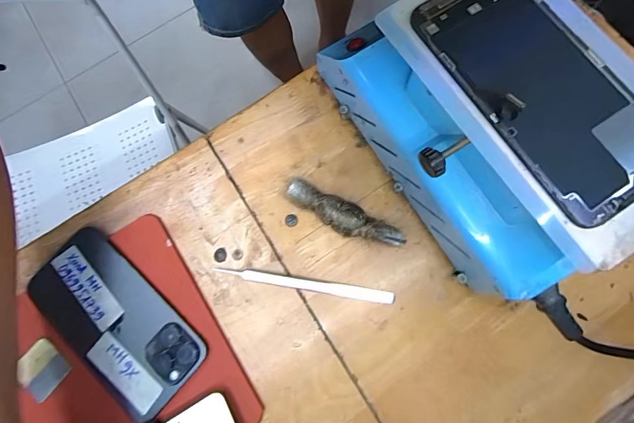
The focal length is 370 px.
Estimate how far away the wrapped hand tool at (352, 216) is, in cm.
32.6
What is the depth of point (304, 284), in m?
0.313
